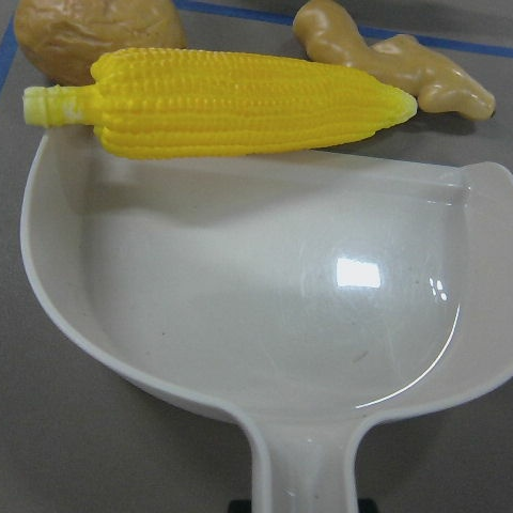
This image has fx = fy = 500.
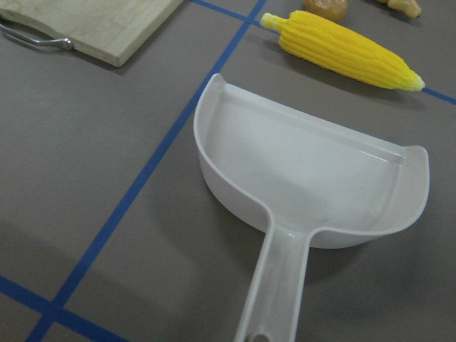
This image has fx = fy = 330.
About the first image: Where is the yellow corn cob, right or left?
left
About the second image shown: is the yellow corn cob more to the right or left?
right
